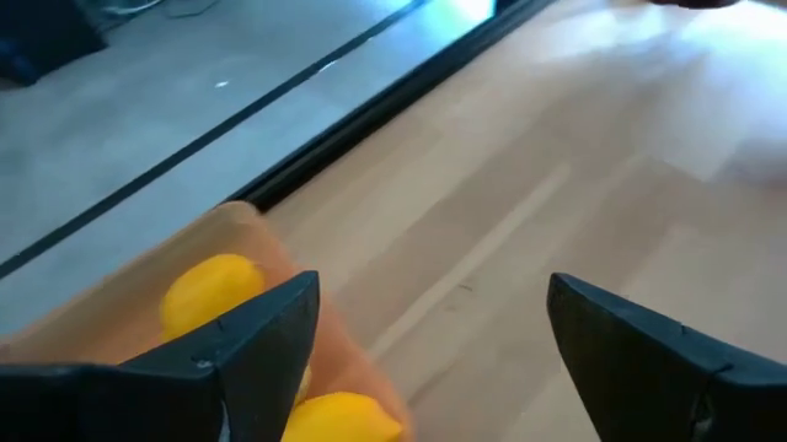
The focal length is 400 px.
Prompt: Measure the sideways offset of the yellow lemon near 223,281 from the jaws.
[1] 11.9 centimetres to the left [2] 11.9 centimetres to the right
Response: 1

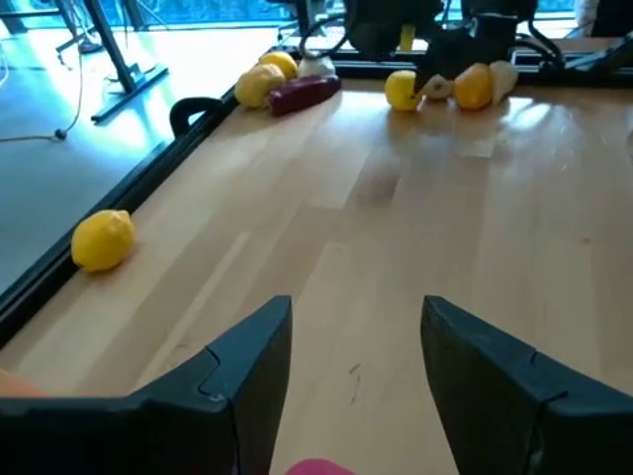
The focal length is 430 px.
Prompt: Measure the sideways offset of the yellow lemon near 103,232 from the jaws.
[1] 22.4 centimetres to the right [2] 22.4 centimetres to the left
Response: 2

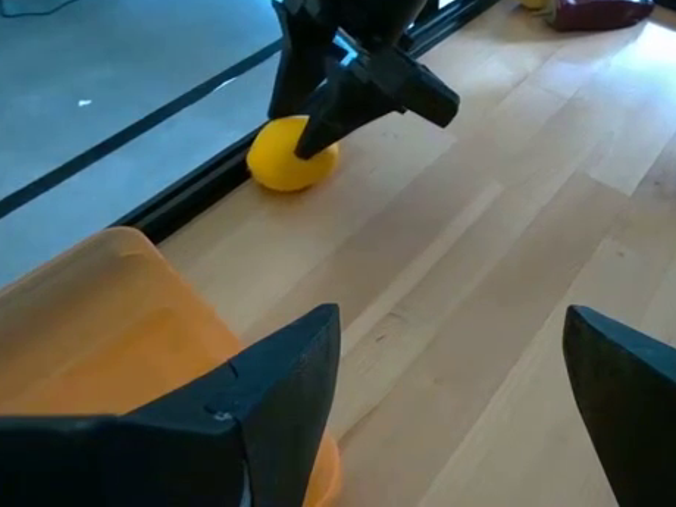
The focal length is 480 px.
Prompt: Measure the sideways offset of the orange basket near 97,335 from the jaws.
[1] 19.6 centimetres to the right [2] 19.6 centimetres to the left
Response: 2

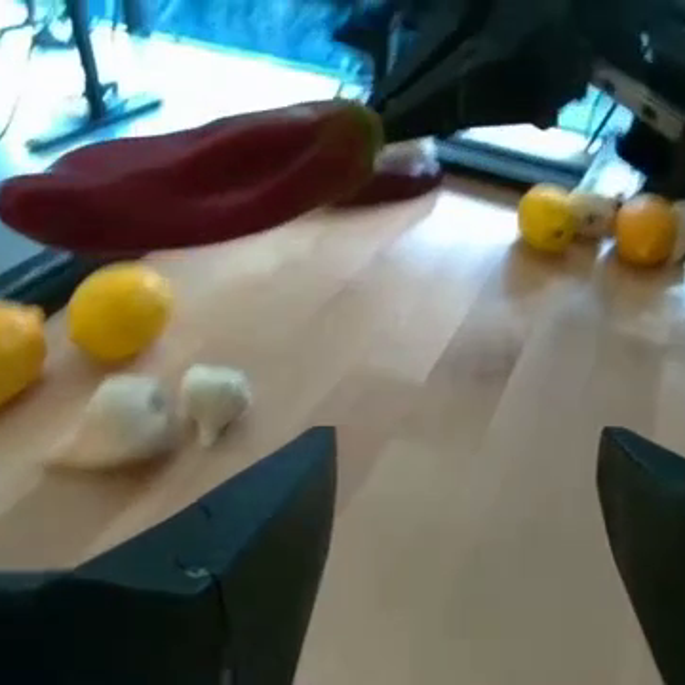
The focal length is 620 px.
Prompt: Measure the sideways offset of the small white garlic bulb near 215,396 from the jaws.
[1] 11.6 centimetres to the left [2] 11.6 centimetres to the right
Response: 1

